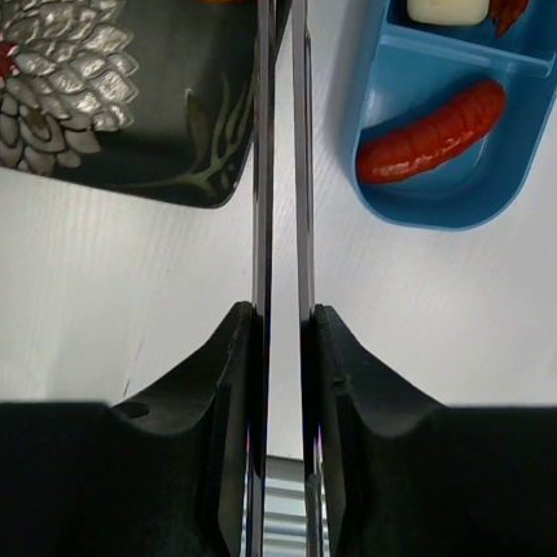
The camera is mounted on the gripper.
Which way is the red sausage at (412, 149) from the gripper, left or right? right
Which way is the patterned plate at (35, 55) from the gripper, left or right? left
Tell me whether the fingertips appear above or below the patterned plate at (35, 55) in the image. below
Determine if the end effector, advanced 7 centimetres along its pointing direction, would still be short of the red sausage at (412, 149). yes
